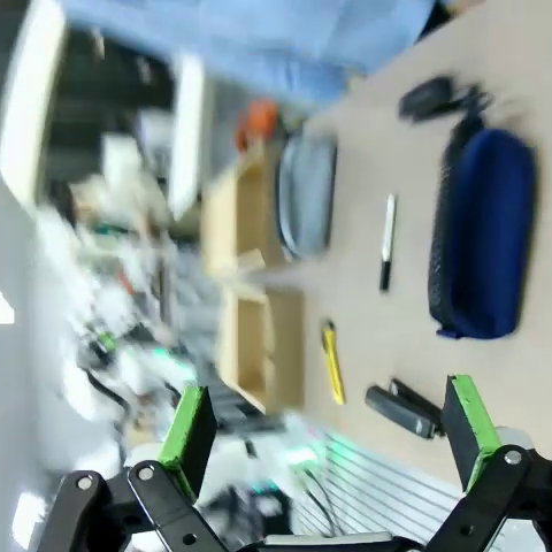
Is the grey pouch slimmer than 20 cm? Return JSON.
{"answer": true}
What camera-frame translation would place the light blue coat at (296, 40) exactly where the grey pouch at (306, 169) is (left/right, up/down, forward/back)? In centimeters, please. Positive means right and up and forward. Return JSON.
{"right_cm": 1.8, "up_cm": -21.5, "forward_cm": 8.8}
